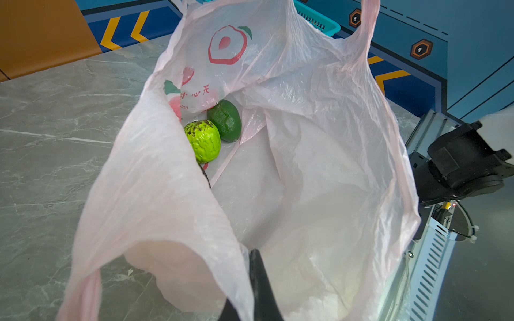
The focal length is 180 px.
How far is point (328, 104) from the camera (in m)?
0.23
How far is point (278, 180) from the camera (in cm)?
34.6
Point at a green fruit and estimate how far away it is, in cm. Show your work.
Location: (202, 133)
Endpoints: (197, 121), (213, 159)
Apparent size = √((213 - 197)² + (159 - 121)²) = 41 px
Actual size ≈ 6.7 cm
Depth = focal length · actual size / apparent size = 180 · 6.7 / 41 = 29.4 cm
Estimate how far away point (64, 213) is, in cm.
27.7
